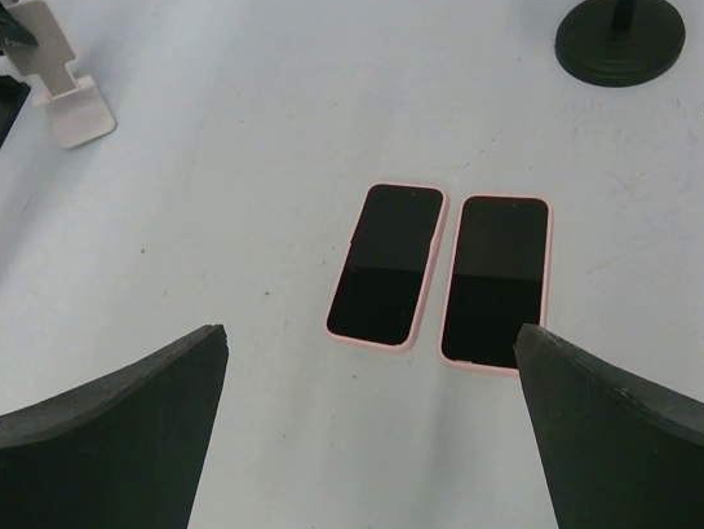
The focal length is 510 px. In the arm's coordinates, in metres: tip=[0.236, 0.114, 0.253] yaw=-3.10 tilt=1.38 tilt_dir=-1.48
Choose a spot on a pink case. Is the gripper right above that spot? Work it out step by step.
Pink case: at (407, 345)
Spot straight below the gripper: (455, 457)
Error right in the picture: about -0.030 m
Error up in the picture: about 0.082 m
Picture right, in the arm's axes = (cos(yaw), sin(yaw)) = (cos(-3.10), sin(-3.10)) = (-0.999, -0.042)
Picture up, in the arm's axes = (-sin(yaw), cos(yaw)) = (0.042, -0.999)
Move = error right * picture right + error up * picture up = -0.030 * (-0.999, -0.042) + 0.082 * (0.042, -0.999) = (0.033, -0.081) m
New position = tip + move = (0.236, 0.114) + (0.033, -0.081) = (0.269, 0.033) m
Length of the move = sqrt(0.033^2 + (-0.081)^2) = 0.087 m
Lined up (within 0.02 m)? 0.087 >= 0.02, so no
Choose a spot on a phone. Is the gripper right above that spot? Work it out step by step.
Phone: at (377, 303)
Spot straight below the gripper: (455, 457)
Error right in the picture: about -0.052 m
Error up in the picture: about 0.119 m
Picture right, in the arm's axes = (cos(yaw), sin(yaw)) = (cos(-3.10), sin(-3.10)) = (-0.999, -0.042)
Picture up, in the arm's axes = (-sin(yaw), cos(yaw)) = (0.042, -0.999)
Move = error right * picture right + error up * picture up = -0.052 * (-0.999, -0.042) + 0.119 * (0.042, -0.999) = (0.057, -0.117) m
New position = tip + move = (0.236, 0.114) + (0.057, -0.117) = (0.293, -0.003) m
Length of the move = sqrt(0.057^2 + (-0.117)^2) = 0.130 m
Lined up (within 0.02 m)? 0.130 >= 0.02, so no
